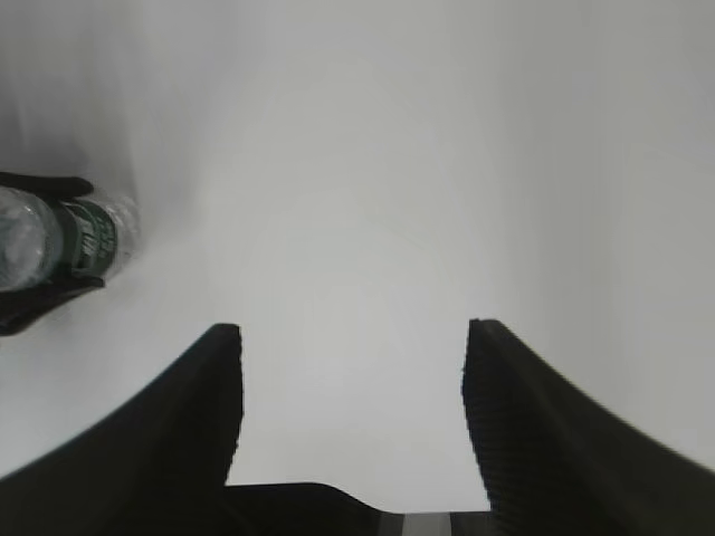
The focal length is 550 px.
1. Am I right that the surface at (70, 127) is closer to the camera than the bottle @ (62, 239), or not? Return a boolean.
false
2. how far away is the bottle @ (62, 239) from the surface at (346, 46)
Roughly is fine. Tell me briefly.
Looks like 8 in.
3. What's the range from the camera to the surface at (160, 466)? Roughly is fine. Answer in a sentence.
The depth is 3 in.
4. Check: the surface at (461, 360) nearer than 8 in to camera? Return a boolean.
false
5. How far from the surface at (70, 127) is the surface at (46, 481)? Roughly is fine. Tell me briefly.
Straight line: 15 in.
6. From the camera, how far is the surface at (362, 96)? Roughly is fine. Tell me briefly.
About 14 in.
